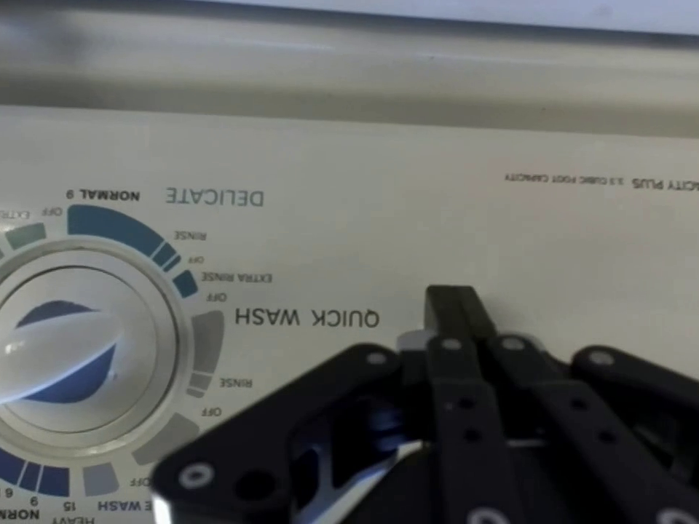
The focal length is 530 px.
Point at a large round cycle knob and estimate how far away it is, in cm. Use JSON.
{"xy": [56, 356], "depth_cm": 14.1}
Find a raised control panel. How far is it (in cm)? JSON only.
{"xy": [391, 182], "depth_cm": 18.4}
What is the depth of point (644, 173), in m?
0.192
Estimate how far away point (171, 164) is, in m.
0.180
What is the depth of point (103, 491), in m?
0.170
